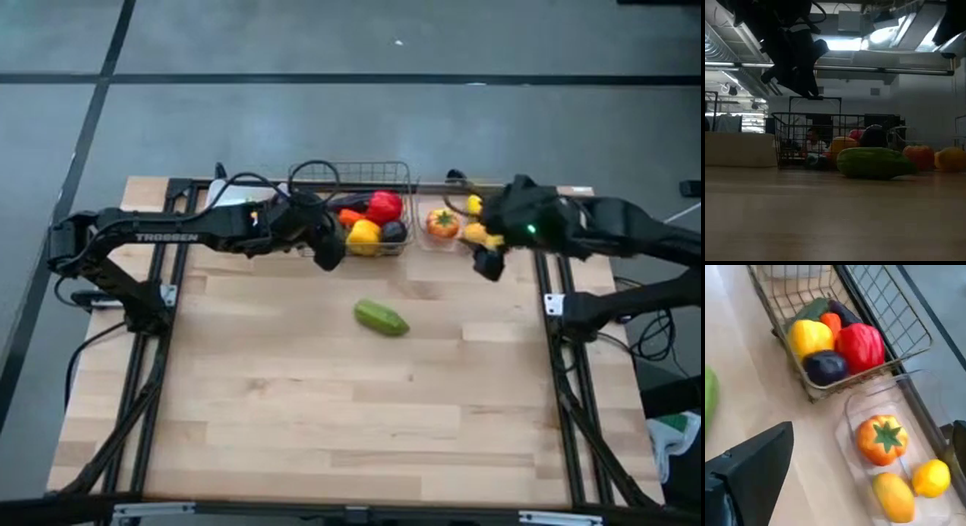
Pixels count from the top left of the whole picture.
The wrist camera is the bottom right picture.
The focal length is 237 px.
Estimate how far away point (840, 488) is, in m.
0.36
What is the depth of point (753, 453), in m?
0.07
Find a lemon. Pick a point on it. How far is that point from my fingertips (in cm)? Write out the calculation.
Where the fingertips would meet: at (871, 436), depth: about 10.9 cm
Lemon: at (931, 479), depth: about 36.4 cm
Forward = object depth - fingertip depth = 36.4 - 10.9 = 25.5 cm
Right of the fingertips: about 11.8 cm
Down from the fingertips: about 11.0 cm
Total distance = sqrt(forward^2 + right^2 + down^2) = sqrt(25.5^2 + 11.8^2 + 11.0^2) = 30.2 cm
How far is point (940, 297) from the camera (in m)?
1.81
